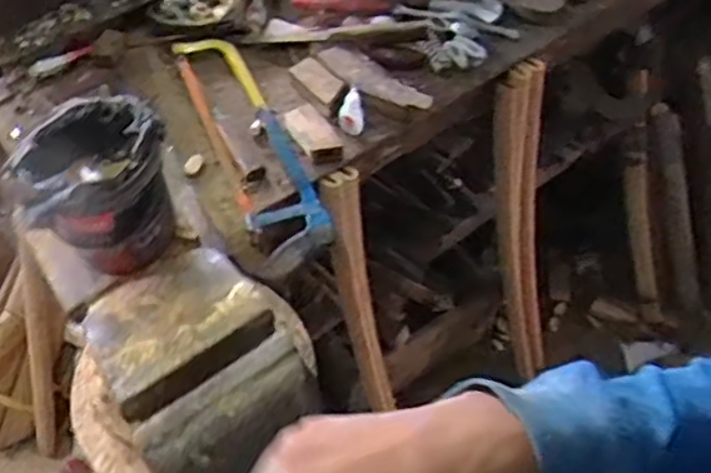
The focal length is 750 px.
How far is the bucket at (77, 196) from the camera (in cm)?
71.5
